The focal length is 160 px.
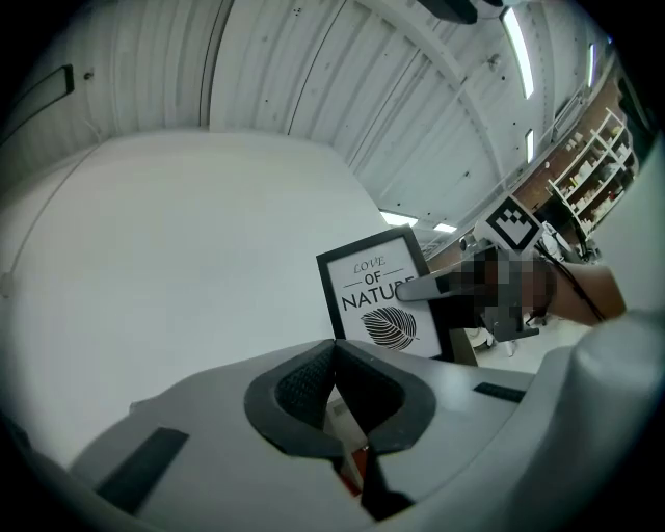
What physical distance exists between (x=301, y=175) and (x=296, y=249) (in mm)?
567

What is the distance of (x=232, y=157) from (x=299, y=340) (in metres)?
0.98

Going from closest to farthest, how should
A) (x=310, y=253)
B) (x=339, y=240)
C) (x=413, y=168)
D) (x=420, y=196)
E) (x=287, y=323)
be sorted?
1. (x=287, y=323)
2. (x=310, y=253)
3. (x=339, y=240)
4. (x=413, y=168)
5. (x=420, y=196)

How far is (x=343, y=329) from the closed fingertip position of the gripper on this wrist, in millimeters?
95

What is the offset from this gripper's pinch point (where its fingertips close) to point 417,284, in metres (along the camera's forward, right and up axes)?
(0.049, 0.083, 0.032)

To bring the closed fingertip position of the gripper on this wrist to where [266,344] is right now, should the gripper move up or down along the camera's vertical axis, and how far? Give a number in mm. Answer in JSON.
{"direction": "down", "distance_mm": 145}

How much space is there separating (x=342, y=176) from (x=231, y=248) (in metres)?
0.95

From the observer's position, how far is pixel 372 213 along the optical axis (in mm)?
921

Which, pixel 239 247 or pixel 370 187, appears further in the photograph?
pixel 370 187

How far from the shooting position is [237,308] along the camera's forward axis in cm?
36.2

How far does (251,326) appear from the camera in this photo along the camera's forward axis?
1.164 ft

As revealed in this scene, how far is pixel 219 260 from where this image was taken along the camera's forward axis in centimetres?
40.3

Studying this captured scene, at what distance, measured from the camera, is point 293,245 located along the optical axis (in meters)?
0.54

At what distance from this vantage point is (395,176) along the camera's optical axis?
212.5cm

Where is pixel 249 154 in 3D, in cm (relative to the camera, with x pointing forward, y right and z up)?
(76.7, -50.6, 66.8)

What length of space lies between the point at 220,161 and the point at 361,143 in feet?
4.98

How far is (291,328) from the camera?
0.39m

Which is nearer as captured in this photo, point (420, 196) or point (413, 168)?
point (413, 168)

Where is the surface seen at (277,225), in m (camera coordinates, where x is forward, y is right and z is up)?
(0.562, -0.209, 0.145)

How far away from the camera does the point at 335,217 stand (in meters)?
0.74

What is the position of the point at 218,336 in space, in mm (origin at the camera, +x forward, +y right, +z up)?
(307, -275, -172)

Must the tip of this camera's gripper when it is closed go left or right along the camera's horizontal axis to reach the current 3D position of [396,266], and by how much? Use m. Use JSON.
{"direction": "right", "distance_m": 0.072}

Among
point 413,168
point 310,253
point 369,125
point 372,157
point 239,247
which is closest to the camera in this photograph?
point 239,247

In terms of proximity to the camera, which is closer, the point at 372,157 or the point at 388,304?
the point at 388,304

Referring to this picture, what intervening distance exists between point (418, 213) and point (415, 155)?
68.42 inches

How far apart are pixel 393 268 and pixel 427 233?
498.9cm

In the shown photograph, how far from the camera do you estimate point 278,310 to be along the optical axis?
1.333 feet
